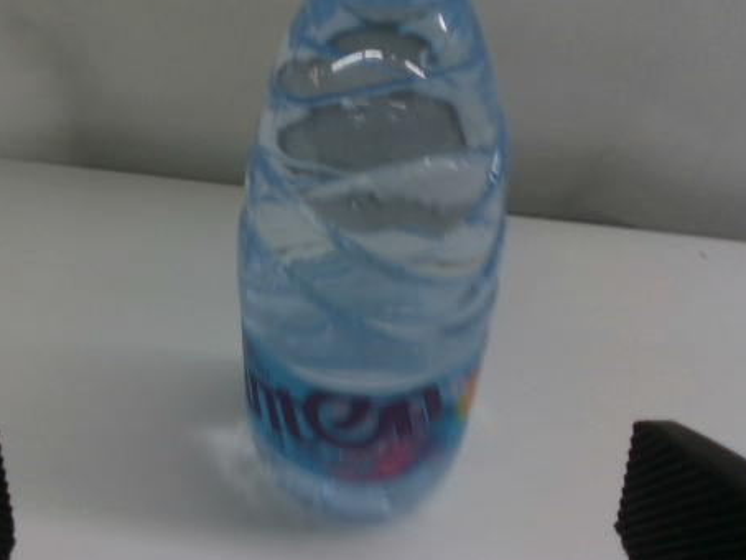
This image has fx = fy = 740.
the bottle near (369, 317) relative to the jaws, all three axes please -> 1.3 cm right, 0.7 cm up, 5.5 cm forward
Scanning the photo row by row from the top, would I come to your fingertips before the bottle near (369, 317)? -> no
